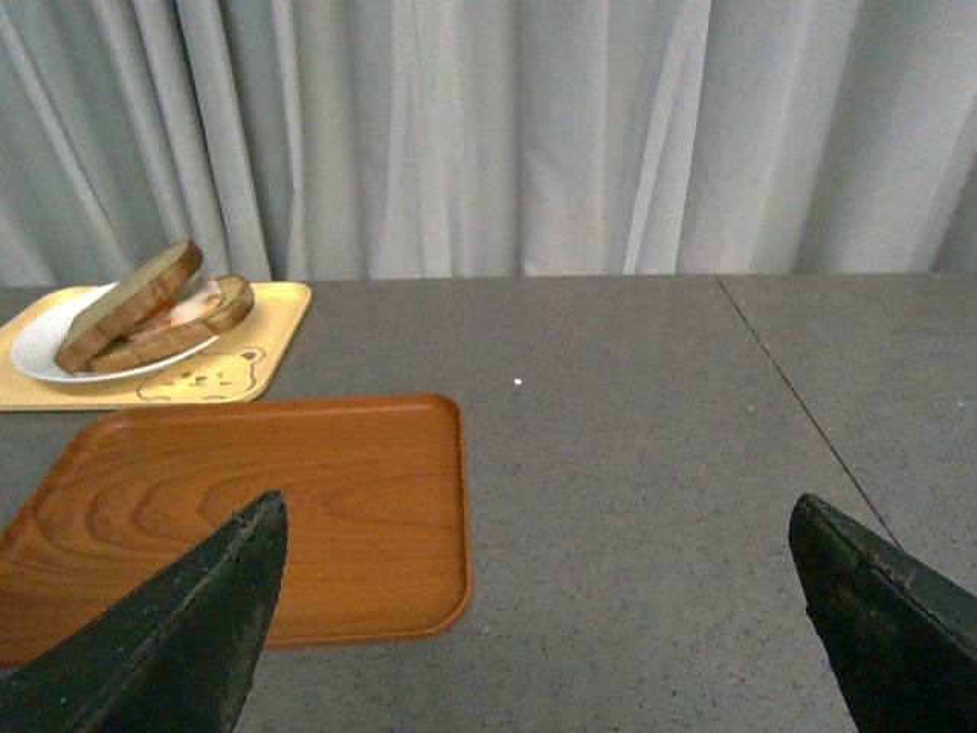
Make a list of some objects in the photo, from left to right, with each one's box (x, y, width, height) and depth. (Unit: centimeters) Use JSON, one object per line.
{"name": "white curtain", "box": [0, 0, 977, 286], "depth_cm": 63.3}
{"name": "brown wooden tray", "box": [0, 394, 472, 272], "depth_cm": 43.7}
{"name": "yellow tray", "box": [0, 283, 311, 128], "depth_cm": 58.3}
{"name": "white plate", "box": [11, 283, 207, 100], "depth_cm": 58.2}
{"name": "bread slice", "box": [55, 240, 148, 133], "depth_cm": 52.6}
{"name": "bread slice", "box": [89, 275, 164, 98], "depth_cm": 52.6}

